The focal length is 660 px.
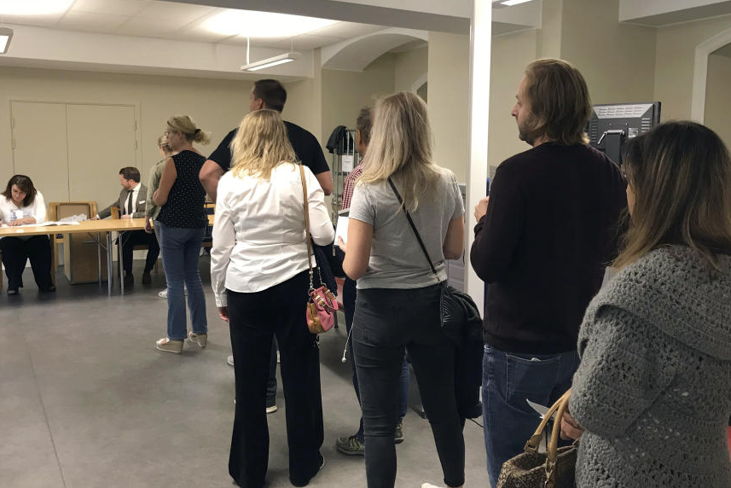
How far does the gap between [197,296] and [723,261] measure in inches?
153

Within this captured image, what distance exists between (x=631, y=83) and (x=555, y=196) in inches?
180

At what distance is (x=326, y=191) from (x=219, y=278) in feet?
2.36

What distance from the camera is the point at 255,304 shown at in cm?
245

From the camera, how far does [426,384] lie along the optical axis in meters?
2.12

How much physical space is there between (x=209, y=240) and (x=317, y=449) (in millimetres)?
5156

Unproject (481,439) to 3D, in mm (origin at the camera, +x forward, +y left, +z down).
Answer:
(3146, -553, 934)

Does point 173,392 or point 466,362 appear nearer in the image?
point 466,362

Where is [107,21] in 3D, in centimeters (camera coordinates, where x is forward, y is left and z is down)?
(721, 280, -240)

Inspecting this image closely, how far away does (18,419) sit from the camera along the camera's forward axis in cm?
339

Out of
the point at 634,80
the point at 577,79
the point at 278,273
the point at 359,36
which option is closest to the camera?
the point at 577,79

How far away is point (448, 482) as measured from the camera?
7.56ft

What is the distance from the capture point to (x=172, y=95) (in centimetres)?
939

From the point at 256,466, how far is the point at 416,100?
1533 mm

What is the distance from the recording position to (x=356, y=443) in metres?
2.97

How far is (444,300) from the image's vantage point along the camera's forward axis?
204 cm

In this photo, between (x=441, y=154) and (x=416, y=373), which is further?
(x=441, y=154)

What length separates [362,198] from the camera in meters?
1.98

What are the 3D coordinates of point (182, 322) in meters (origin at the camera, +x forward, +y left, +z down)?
(4.53, 1.25, 0.54)

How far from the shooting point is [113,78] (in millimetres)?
8963

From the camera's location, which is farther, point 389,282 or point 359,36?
point 359,36

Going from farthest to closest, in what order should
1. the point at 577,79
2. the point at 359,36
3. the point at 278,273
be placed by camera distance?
the point at 359,36
the point at 278,273
the point at 577,79

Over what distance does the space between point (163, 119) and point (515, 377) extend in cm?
851
